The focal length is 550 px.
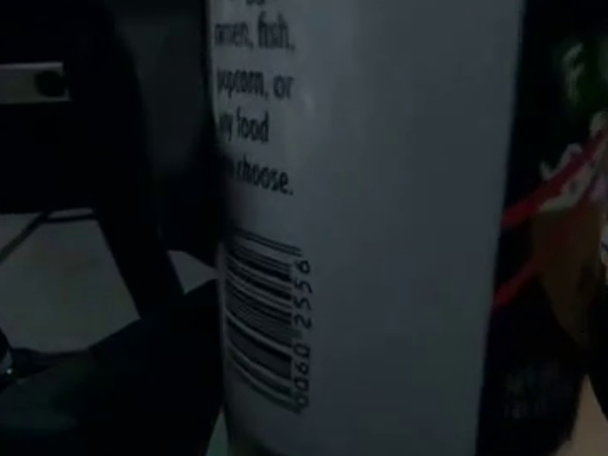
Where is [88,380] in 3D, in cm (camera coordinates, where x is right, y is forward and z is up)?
(-2.6, 6.9, -1.8)

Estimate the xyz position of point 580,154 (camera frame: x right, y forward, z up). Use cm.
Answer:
(3.4, 6.4, 0.9)

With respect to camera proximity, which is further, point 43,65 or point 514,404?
point 43,65

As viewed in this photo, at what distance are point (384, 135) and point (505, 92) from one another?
1.4 centimetres

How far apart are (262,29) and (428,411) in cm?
5.1

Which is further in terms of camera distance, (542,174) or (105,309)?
(105,309)

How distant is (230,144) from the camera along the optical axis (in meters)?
0.07

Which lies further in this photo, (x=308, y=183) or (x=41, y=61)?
(x=41, y=61)

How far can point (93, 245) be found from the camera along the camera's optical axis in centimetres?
298.3

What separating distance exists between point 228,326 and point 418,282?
31 millimetres

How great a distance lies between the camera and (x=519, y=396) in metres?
0.07

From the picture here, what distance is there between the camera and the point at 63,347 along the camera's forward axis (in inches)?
89.52

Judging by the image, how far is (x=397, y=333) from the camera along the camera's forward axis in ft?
0.22

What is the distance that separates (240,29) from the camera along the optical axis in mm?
66

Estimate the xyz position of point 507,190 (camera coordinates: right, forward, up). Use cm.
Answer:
(2.4, 6.2, 0.4)

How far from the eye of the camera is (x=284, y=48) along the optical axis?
62mm

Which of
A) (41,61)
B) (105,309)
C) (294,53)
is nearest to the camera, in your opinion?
(294,53)

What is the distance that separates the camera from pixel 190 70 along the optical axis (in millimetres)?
78

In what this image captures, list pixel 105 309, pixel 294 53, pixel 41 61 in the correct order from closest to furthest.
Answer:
1. pixel 294 53
2. pixel 41 61
3. pixel 105 309

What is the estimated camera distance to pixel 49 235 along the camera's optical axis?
3.18 metres

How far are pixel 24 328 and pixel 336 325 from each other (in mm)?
2671
